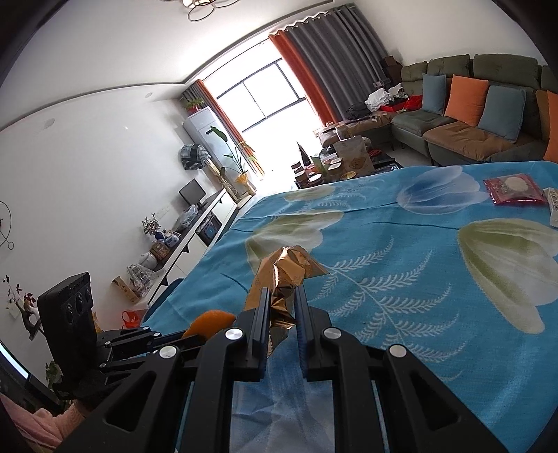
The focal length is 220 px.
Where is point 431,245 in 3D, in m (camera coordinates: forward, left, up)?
(0.154, -0.131, -0.003)

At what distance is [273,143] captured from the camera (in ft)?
12.373

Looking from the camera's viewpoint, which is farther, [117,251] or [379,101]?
[379,101]

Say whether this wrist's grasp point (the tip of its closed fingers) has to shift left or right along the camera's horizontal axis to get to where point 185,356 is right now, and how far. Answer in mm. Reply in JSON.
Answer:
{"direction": "left", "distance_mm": 40}

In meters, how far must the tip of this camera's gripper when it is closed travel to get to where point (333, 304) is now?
0.065

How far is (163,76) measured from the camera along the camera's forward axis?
1893 millimetres

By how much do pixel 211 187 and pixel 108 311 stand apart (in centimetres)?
228.3

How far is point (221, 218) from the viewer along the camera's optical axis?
2574mm

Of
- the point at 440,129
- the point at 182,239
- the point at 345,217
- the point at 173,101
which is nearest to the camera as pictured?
the point at 345,217

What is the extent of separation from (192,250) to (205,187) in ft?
4.303

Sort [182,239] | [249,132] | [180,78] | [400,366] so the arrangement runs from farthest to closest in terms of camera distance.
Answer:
[249,132], [180,78], [182,239], [400,366]

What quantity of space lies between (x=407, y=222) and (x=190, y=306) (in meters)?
0.309

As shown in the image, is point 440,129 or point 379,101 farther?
point 379,101

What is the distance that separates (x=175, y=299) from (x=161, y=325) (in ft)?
0.183

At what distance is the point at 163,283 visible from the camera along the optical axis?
5.139 ft

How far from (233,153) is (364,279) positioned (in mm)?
3322

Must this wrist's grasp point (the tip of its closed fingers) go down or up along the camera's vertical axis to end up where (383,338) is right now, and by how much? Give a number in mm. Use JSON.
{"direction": "down", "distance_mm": 30}

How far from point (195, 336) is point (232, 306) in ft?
0.209

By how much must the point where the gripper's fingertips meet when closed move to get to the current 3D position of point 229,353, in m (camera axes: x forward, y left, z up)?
(-0.060, 0.020, -0.004)

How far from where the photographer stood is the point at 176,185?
2.465m

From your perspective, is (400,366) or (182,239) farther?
(182,239)

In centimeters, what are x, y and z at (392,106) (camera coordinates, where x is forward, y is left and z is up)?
(177.8, -121.5, 149.1)

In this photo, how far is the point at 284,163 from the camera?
3.617 meters

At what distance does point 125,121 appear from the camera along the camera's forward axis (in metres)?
1.873

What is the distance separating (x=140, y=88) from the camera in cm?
172.4

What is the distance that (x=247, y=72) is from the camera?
2773mm

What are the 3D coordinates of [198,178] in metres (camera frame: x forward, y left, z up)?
(2.867, 1.213, 0.920)
